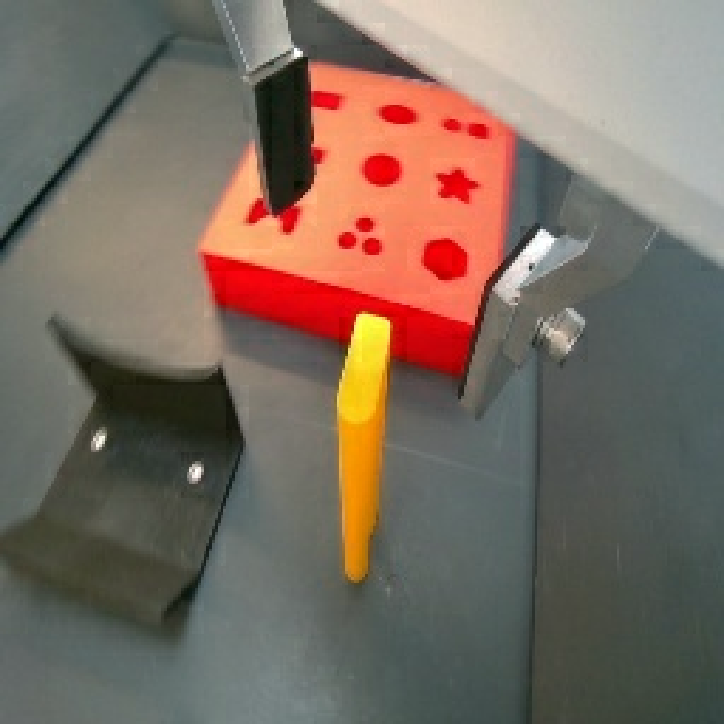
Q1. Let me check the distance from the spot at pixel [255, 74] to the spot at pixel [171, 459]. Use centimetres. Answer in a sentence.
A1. A string stretched from the spot at pixel [255, 74] to the spot at pixel [171, 459] would measure 23cm.

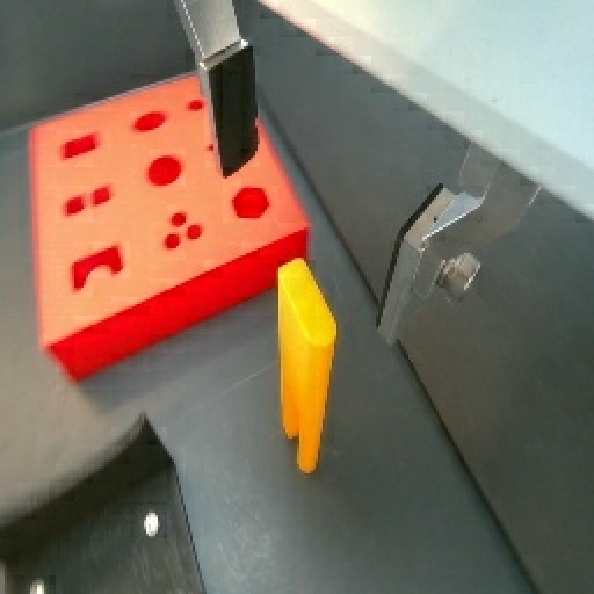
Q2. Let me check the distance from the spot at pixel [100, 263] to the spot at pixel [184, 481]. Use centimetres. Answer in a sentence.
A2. A string stretched from the spot at pixel [100, 263] to the spot at pixel [184, 481] would measure 16cm.

